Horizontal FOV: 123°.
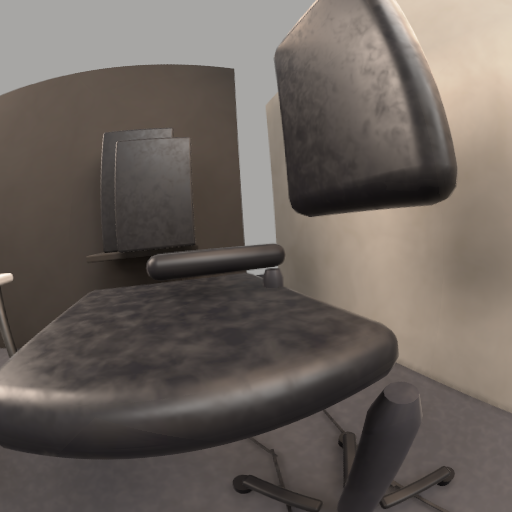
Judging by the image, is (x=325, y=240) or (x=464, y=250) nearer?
(x=464, y=250)

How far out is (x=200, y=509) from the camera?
422 mm

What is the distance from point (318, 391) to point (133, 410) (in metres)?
0.18

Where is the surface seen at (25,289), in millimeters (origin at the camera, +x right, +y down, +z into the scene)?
(-1913, 278, 1305)

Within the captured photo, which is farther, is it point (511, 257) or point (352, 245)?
point (352, 245)

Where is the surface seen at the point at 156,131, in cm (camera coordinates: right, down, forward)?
(-66.8, -83.6, 135.5)

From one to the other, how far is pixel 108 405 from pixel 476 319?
4.111 ft

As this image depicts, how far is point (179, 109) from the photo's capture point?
1.69 m

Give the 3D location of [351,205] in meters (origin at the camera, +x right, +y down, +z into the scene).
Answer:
(0.235, -0.124, 0.547)

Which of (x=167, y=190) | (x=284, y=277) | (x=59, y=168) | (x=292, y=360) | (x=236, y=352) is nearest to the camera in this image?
(x=292, y=360)

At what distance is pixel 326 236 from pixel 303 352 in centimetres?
160.1

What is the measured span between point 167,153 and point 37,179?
1.27 meters

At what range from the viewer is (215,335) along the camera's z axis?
0.30m

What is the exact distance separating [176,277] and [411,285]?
1.16m

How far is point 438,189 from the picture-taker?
0.33 m

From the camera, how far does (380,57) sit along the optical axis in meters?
0.32

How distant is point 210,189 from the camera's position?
1.85 metres

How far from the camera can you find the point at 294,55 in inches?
23.22

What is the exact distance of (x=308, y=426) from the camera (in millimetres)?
811

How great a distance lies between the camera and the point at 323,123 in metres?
0.55

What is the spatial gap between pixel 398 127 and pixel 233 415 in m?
0.51

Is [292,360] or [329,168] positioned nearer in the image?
[292,360]

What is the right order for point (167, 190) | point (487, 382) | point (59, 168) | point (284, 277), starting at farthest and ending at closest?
1. point (284, 277)
2. point (59, 168)
3. point (167, 190)
4. point (487, 382)
